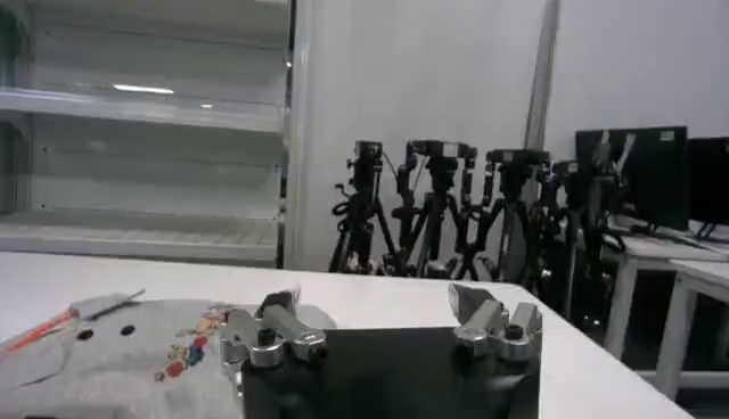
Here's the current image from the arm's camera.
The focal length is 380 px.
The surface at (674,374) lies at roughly 105.5 centimetres from the camera.
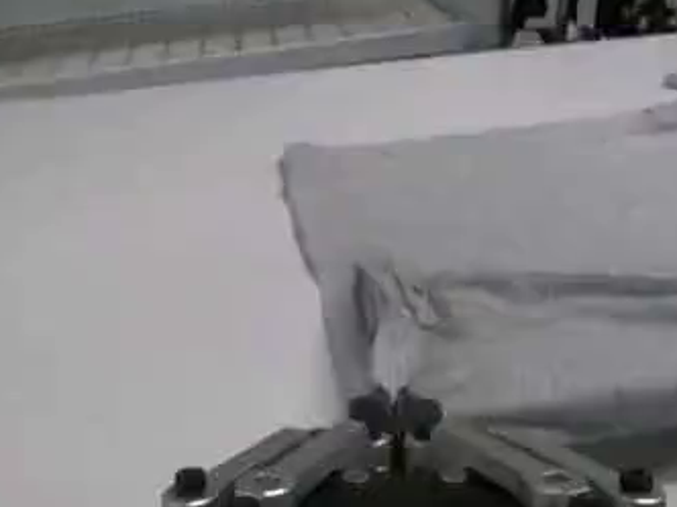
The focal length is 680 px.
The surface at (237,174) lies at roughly 49.4 centimetres from the camera.
